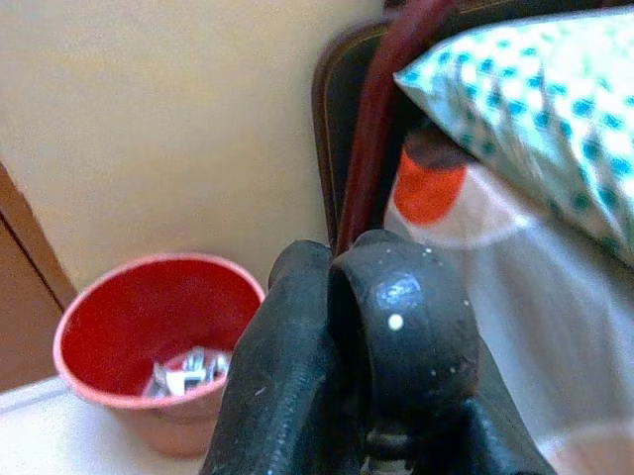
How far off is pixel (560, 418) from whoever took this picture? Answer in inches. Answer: Looks like 14.5 inches.
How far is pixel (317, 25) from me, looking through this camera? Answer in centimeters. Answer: Close to 51.3 centimeters.
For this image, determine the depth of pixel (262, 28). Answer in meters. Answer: Maybe 0.493 meters.
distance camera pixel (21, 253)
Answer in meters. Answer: About 0.568 meters.
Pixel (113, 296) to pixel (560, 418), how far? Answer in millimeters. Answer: Approximately 609 millimeters.
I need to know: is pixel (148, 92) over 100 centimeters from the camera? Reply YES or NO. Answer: NO
